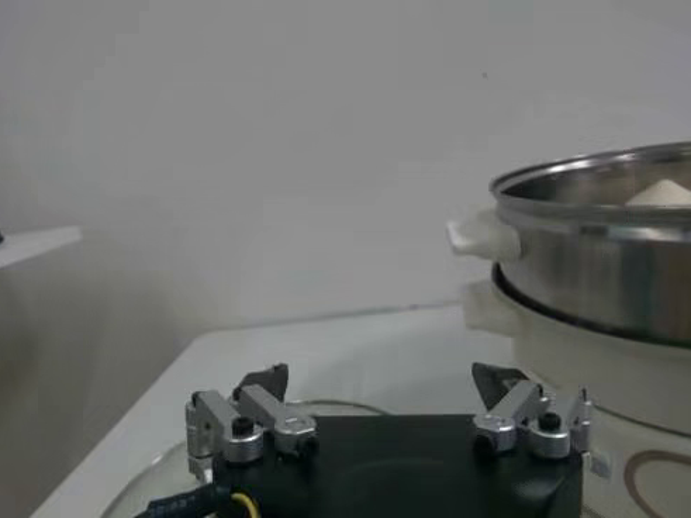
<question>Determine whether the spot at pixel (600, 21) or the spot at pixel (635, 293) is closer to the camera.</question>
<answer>spot at pixel (635, 293)</answer>
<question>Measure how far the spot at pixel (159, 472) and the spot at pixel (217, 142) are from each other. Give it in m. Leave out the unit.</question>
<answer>0.446</answer>
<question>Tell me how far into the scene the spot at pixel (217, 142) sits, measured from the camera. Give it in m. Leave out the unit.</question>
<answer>0.683</answer>
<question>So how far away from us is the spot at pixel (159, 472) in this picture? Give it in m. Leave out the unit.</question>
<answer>0.433</answer>
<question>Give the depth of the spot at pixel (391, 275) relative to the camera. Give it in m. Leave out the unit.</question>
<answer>0.713</answer>
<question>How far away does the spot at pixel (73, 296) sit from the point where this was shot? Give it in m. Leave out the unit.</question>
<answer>0.775</answer>
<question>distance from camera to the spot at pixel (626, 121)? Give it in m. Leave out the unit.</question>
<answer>0.621</answer>
